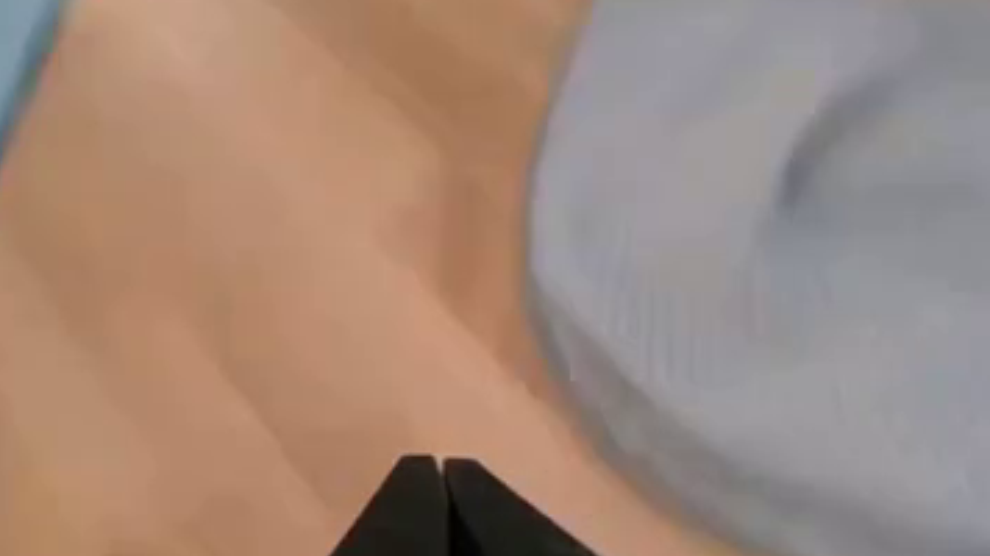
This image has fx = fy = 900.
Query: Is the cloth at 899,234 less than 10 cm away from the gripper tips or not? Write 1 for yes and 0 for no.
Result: 0
